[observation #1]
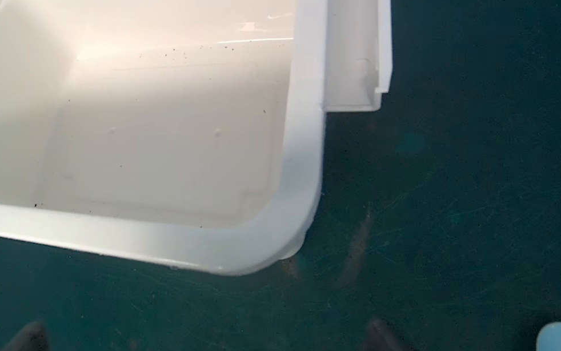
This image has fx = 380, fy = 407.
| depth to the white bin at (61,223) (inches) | 5.9 |
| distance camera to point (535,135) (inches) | 11.9 |
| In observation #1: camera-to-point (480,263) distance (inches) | 11.2 |
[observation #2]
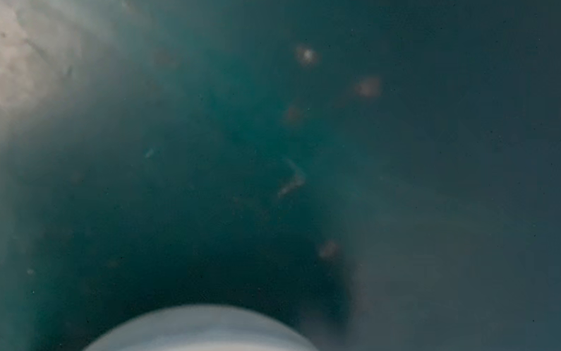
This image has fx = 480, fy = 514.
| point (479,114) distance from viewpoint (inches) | 3.7 |
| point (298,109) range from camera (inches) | 3.3 |
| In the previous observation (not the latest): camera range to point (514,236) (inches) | 11.3 |
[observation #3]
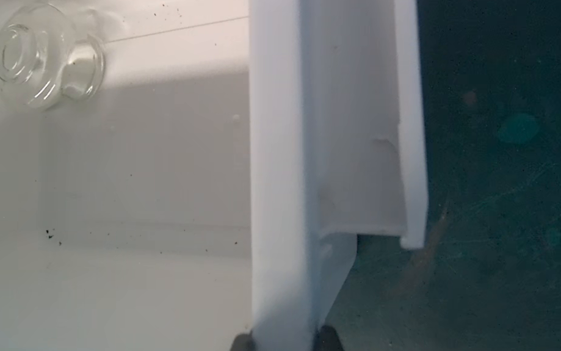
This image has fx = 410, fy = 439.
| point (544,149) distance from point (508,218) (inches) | 1.5 |
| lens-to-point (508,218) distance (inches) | 8.9 |
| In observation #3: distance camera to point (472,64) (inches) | 8.9 |
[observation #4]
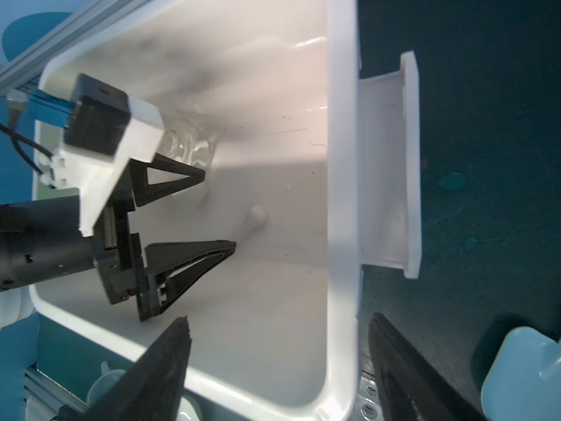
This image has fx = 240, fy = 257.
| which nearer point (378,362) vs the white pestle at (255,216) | point (378,362) |
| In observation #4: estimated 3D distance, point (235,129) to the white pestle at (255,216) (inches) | 4.8 |
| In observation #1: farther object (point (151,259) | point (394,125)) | point (394,125) |
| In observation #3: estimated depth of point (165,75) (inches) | 11.9 |
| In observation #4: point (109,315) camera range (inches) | 7.7 |
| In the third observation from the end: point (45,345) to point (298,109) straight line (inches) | 2.7 |
